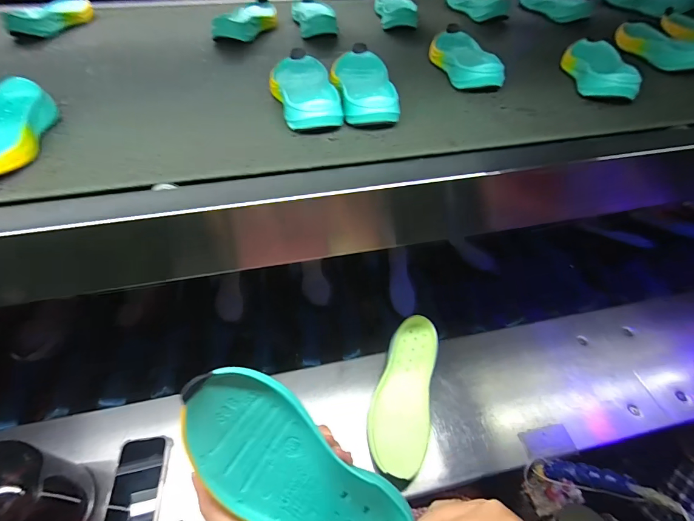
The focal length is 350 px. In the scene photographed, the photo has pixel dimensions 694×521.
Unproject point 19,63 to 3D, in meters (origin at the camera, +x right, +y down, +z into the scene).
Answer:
(-0.531, -0.319, 0.569)

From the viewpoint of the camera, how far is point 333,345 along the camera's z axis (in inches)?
29.72

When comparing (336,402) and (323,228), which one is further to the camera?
(323,228)

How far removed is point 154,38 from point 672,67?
932 mm

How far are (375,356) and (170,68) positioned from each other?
0.62 metres

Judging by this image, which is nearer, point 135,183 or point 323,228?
point 135,183

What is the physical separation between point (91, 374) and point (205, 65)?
0.63 metres

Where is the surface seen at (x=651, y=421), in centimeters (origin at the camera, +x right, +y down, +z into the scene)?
(52.4, 27.7, 60.2)

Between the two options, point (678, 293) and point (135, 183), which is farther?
point (678, 293)

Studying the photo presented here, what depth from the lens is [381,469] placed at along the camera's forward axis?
0.53m

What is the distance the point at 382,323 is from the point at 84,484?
579 mm

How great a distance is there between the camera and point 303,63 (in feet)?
1.80

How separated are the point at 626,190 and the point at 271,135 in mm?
807

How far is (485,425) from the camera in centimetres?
61.1

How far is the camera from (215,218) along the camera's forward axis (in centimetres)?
71.5

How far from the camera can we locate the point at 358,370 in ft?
2.15

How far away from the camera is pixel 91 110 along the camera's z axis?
473mm

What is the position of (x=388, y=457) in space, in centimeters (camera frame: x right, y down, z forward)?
(6.5, 30.6, 54.4)

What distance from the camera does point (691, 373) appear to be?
0.67 metres

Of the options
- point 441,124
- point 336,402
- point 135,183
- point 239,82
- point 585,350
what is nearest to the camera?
point 135,183

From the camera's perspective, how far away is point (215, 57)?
0.63m

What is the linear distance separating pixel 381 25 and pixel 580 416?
2.790 ft

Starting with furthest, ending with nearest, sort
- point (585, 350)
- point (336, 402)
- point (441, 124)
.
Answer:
1. point (585, 350)
2. point (336, 402)
3. point (441, 124)
